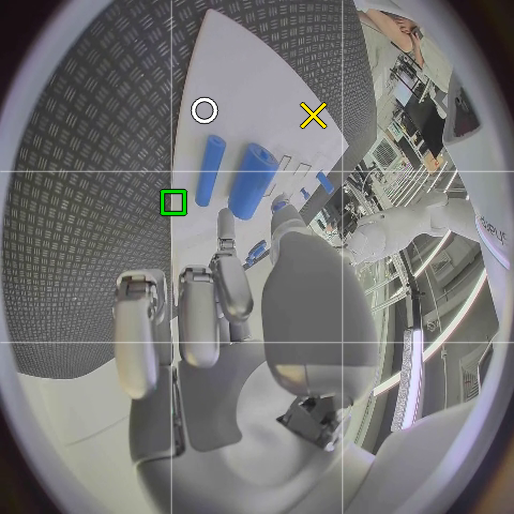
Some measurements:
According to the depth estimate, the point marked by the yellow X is 13.4 cm from the camera.
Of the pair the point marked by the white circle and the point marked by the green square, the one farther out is the point marked by the green square.
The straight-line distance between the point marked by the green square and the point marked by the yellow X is 17.5 cm.
